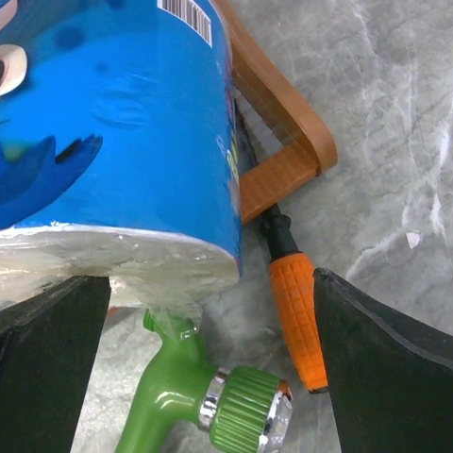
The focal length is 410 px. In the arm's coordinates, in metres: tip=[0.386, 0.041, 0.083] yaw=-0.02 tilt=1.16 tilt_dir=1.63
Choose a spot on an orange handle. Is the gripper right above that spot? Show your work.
Orange handle: at (291, 268)
Spot straight below the gripper: (208, 276)
Offset right in the picture: about 0.029 m
Offset up in the picture: about 0.012 m
Picture right, in the arm's axes = (cos(yaw), sin(yaw)) = (cos(-0.02), sin(-0.02)) = (1.000, -0.020)
Picture up, in the arm's axes = (-sin(yaw), cos(yaw)) = (0.020, 1.000)
Move = offset right * picture right + offset up * picture up = 0.029 * (1.000, -0.020) + 0.012 * (0.020, 1.000) = (0.029, 0.011) m
New position = tip + move = (0.386, 0.041) + (0.029, 0.011) = (0.415, 0.052) m
Distance to move = sqrt(0.029^2 + 0.011^2) = 0.031 m
Lined up (within 0.02 m)? 0.031 >= 0.02, so no
